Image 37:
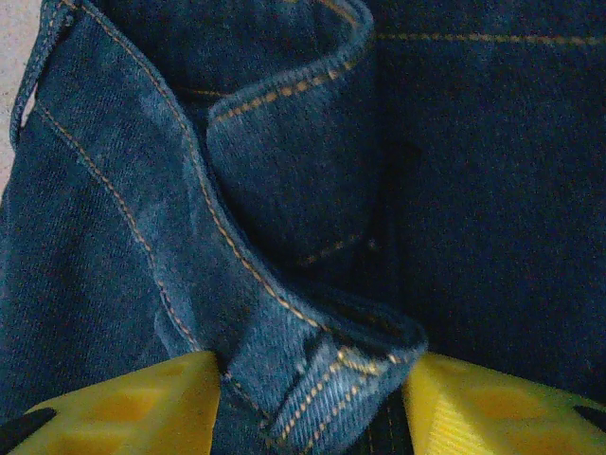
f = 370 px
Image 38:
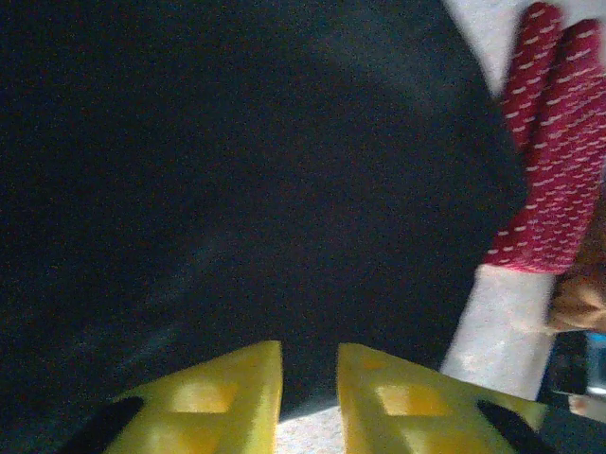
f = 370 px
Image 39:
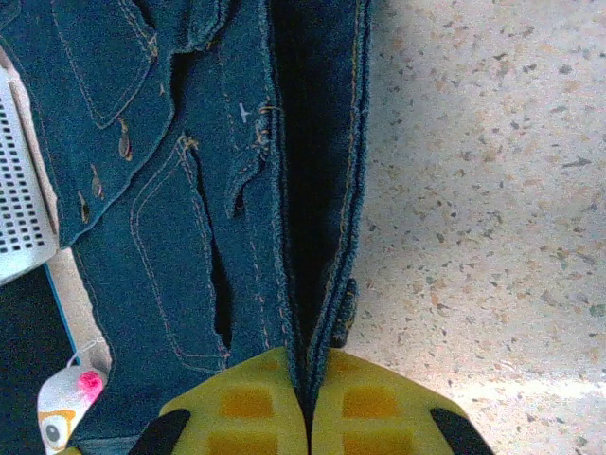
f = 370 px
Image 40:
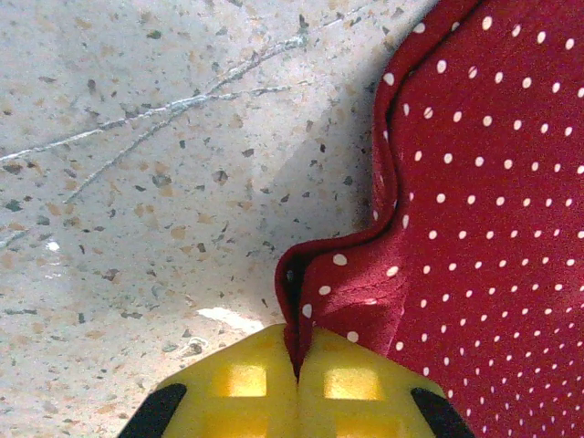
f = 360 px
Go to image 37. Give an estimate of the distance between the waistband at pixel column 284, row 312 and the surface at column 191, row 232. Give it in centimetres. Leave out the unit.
3.8
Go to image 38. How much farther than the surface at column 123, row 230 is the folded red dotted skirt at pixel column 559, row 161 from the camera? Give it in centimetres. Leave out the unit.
19.1
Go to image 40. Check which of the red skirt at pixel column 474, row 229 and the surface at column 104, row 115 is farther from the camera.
red skirt at pixel column 474, row 229
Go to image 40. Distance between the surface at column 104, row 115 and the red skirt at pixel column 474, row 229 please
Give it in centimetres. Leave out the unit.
11.5
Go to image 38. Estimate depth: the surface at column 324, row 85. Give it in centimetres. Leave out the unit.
16.0
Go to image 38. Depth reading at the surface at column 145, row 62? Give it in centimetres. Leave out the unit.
11.4
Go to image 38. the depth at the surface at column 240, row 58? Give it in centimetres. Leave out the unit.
13.4
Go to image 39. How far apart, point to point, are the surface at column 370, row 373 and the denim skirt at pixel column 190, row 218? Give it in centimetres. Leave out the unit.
16.9
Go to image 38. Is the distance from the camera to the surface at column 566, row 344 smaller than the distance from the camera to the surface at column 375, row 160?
no
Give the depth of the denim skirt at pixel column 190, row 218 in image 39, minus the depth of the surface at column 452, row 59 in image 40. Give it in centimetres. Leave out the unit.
12.6
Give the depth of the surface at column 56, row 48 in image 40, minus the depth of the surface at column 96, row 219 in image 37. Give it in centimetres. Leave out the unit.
-5.5
